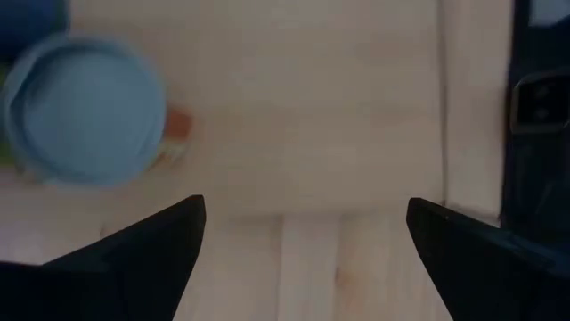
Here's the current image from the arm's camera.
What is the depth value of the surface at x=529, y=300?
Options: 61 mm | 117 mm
61 mm
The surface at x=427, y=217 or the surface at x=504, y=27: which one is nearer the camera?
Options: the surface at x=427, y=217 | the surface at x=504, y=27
the surface at x=427, y=217
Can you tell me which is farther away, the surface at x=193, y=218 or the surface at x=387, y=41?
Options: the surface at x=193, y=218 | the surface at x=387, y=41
the surface at x=387, y=41
